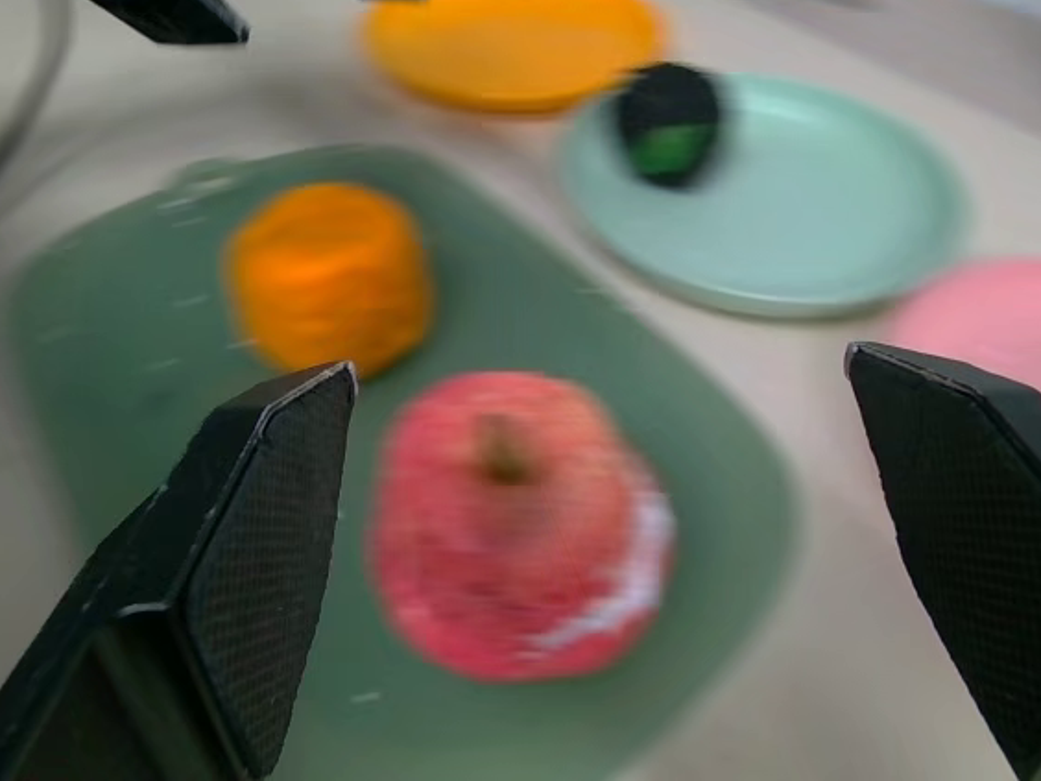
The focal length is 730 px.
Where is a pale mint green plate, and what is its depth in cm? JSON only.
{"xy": [825, 209], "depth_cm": 35.7}
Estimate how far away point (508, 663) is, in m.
0.17
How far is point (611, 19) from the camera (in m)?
0.50
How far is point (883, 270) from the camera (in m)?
0.31
